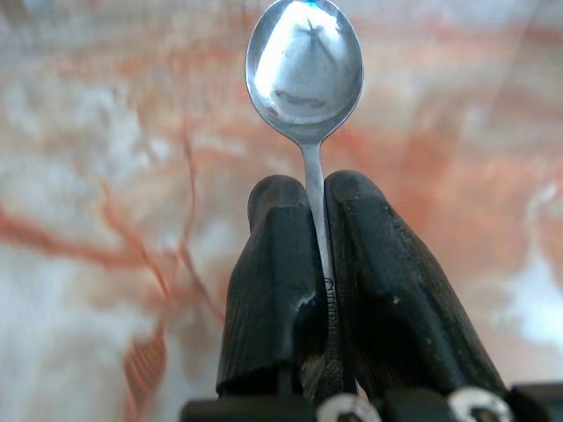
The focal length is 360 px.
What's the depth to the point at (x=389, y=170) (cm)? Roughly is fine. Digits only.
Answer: 19
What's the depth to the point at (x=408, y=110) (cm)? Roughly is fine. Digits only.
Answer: 23
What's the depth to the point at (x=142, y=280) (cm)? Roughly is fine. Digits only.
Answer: 14
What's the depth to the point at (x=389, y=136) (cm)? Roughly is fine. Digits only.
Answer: 21
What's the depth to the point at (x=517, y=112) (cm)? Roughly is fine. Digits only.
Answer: 22
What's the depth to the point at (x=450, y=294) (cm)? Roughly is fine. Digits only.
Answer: 6
